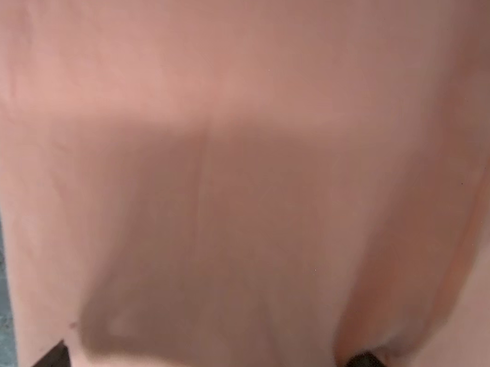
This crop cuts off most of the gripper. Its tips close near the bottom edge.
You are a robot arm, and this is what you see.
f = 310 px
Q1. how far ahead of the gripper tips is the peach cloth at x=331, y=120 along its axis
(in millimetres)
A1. 15

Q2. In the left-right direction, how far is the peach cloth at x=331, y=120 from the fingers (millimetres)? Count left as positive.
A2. -32

